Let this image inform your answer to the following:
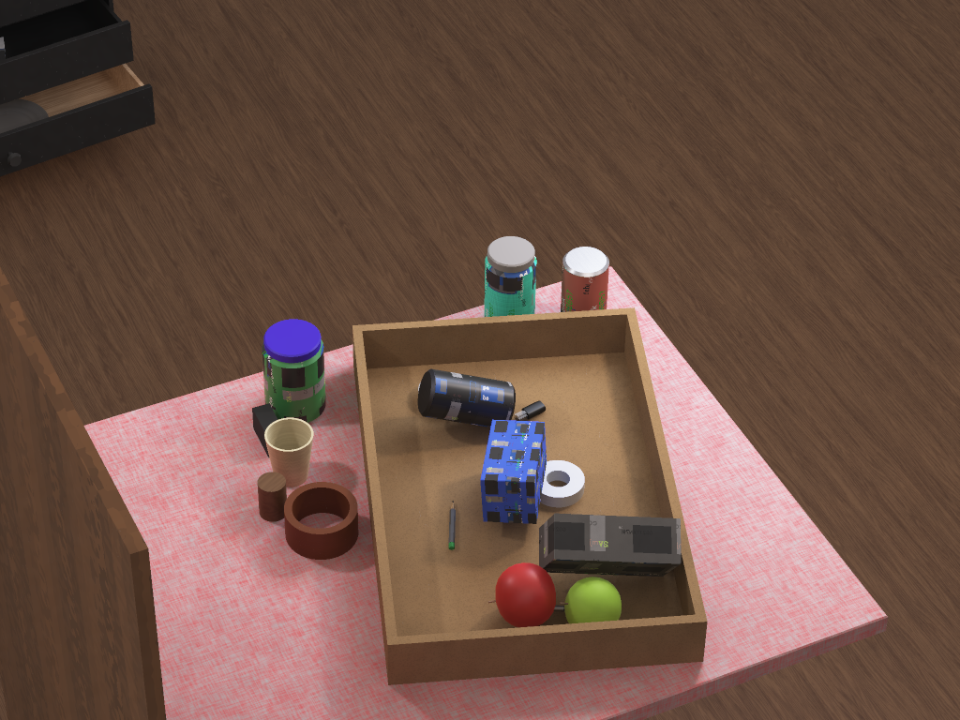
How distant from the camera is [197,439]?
363.9 cm

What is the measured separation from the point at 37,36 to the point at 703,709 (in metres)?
2.03

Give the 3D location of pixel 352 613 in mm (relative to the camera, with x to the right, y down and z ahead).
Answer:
(-163, 326, 3402)

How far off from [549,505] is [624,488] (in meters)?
0.11

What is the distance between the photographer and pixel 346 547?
11.407 feet

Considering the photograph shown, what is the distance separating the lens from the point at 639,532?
11.034 feet

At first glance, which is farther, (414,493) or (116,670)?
(414,493)

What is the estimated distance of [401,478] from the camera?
3.58 m

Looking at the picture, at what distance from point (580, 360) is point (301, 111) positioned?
1.92 metres

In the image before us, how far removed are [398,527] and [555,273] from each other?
171.1 centimetres

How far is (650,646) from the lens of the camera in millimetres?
3317

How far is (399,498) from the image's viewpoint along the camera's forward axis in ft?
11.66

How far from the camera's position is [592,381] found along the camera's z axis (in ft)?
12.24

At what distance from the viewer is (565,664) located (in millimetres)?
3323

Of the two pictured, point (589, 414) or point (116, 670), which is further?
point (589, 414)

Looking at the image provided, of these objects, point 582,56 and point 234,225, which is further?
point 582,56

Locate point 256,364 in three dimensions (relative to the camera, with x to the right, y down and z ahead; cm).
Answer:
(-41.9, 0.8, 495.3)
